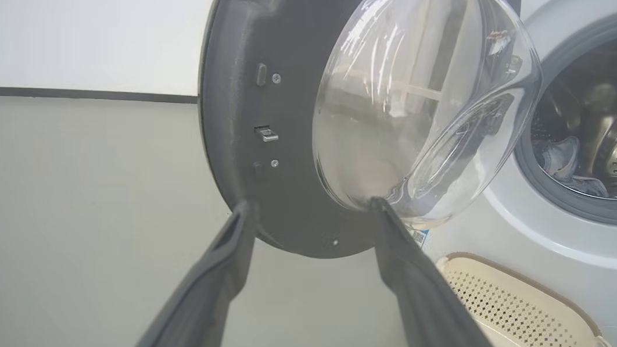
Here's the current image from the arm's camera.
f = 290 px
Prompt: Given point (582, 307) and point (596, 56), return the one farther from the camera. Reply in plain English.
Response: Comparing point (582, 307) with point (596, 56), the object at greater depth is point (582, 307).

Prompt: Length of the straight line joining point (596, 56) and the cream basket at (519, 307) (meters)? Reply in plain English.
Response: The vector from point (596, 56) to the cream basket at (519, 307) has a length of 0.463 m.

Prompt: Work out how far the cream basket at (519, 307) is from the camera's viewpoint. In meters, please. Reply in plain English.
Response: The camera is separated from the cream basket at (519, 307) by 0.539 m.

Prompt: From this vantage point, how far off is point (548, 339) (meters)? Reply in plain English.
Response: Along the camera's viewing axis, point (548, 339) is 0.513 m out.

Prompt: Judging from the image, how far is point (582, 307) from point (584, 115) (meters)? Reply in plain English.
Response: distance from point (582, 307) to point (584, 115) is roughly 0.341 m

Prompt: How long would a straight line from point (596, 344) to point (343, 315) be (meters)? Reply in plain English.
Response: Going straight from point (596, 344) to point (343, 315) covers 0.443 m.

